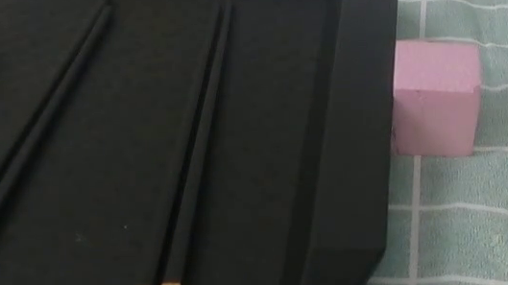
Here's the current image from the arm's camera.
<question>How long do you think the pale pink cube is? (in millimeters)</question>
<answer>Maybe 48 millimetres.</answer>
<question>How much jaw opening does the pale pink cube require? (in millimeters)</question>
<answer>Maybe 34 millimetres.</answer>
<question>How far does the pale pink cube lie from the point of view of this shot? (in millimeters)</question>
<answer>It's roughly 344 millimetres from the lens.</answer>
